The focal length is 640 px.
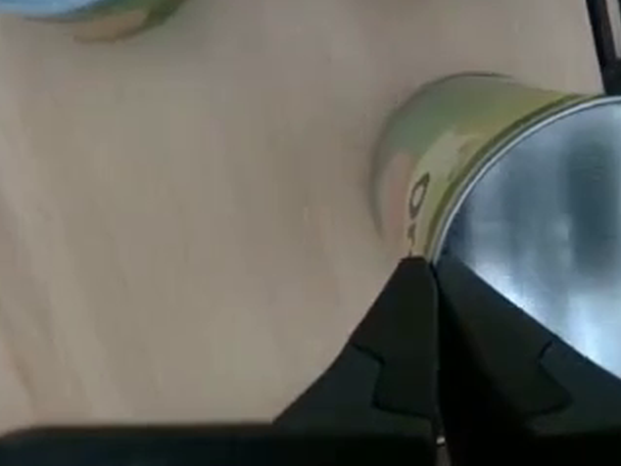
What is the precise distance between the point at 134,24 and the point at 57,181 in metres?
0.19

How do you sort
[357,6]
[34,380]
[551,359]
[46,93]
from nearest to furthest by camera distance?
[551,359] → [357,6] → [46,93] → [34,380]

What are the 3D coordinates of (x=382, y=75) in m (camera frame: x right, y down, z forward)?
(0.023, -0.050, 0.198)

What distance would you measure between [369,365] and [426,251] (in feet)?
0.18

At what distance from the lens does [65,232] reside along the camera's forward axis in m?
0.35

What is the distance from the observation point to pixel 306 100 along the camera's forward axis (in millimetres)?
198

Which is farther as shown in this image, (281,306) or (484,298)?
(281,306)

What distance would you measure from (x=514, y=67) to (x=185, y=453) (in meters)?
0.19

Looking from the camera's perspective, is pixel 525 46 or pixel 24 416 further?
pixel 24 416

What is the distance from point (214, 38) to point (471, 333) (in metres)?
0.15

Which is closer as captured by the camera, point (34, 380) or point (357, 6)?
point (357, 6)

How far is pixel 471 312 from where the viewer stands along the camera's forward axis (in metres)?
0.08

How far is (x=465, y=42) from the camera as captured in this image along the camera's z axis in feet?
0.65

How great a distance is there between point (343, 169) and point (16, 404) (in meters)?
0.26

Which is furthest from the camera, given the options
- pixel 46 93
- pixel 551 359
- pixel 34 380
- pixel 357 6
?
pixel 34 380

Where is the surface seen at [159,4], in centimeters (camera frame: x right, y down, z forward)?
(-4.1, -6.3, 17.3)

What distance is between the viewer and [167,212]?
202 mm

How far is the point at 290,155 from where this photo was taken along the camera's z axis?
200mm

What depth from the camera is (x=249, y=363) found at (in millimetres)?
213

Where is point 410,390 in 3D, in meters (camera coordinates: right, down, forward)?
(0.010, 0.015, 0.063)

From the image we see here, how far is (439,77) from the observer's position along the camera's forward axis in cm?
19.8

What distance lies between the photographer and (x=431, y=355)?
7.0cm
